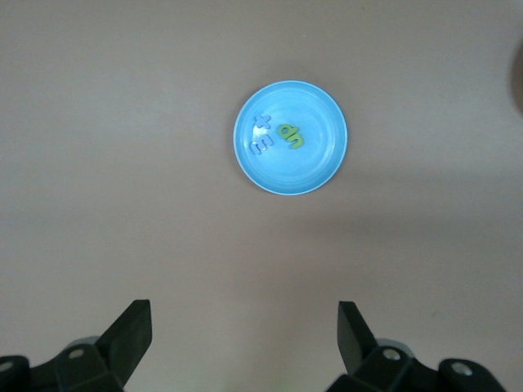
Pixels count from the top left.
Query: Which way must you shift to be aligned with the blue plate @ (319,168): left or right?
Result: That's right.
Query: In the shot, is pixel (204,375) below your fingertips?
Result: Yes.
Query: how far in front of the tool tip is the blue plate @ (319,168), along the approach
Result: The blue plate @ (319,168) is 42.6cm ahead.
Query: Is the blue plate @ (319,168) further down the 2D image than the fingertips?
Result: No.
